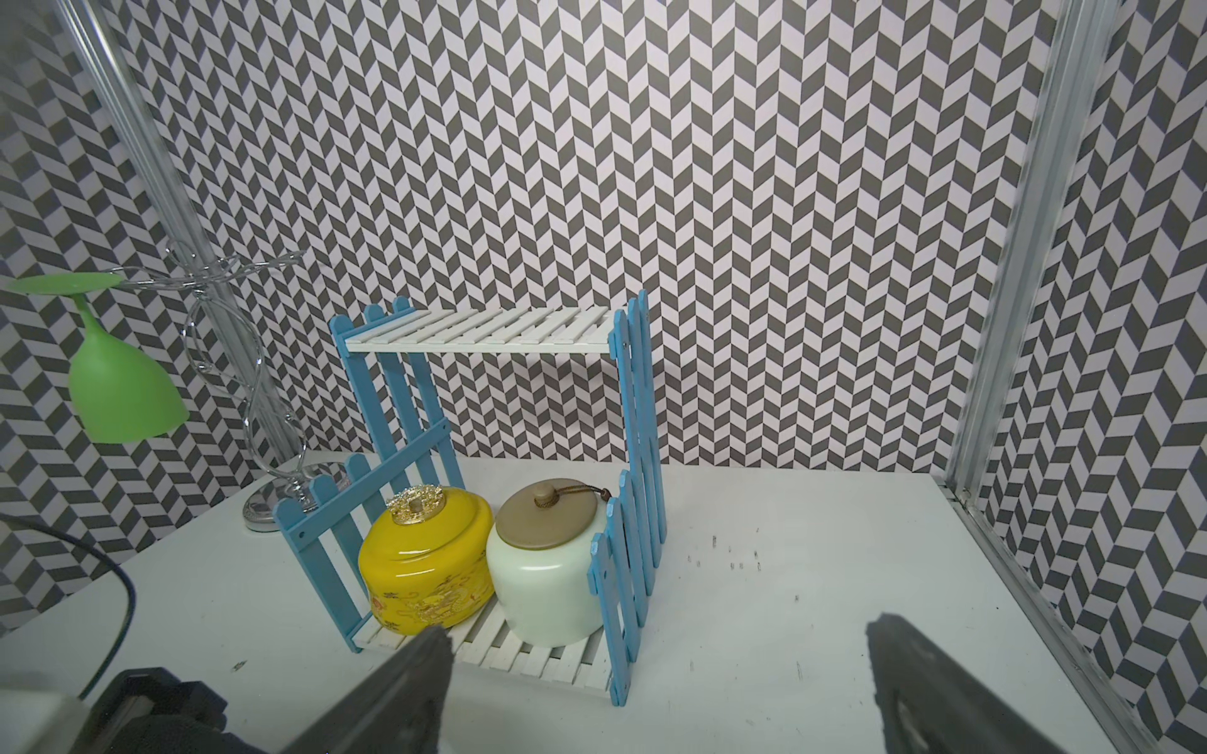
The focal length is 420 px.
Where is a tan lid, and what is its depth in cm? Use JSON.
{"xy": [547, 514], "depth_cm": 39.5}
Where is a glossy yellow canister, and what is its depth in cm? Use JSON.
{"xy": [425, 574], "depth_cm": 39.1}
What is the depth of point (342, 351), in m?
0.410
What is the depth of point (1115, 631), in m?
0.377
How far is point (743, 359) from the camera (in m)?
0.603
